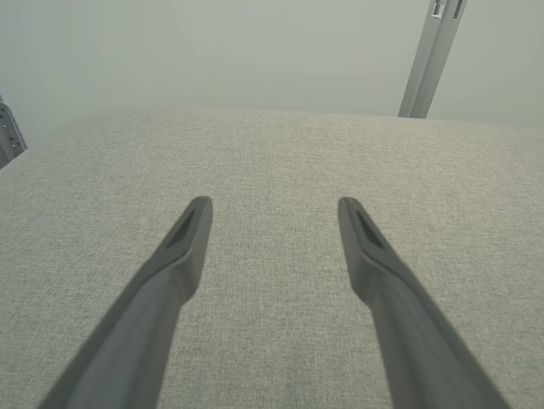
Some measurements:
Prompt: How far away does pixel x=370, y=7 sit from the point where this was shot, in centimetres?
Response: About 60.7 centimetres

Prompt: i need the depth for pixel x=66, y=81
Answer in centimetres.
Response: About 70.7 centimetres

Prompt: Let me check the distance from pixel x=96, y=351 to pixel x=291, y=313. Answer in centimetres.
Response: About 15.0 centimetres

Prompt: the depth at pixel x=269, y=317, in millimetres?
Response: About 194 millimetres

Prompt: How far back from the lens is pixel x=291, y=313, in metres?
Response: About 0.197 metres

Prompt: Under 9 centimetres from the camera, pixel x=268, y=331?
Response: No

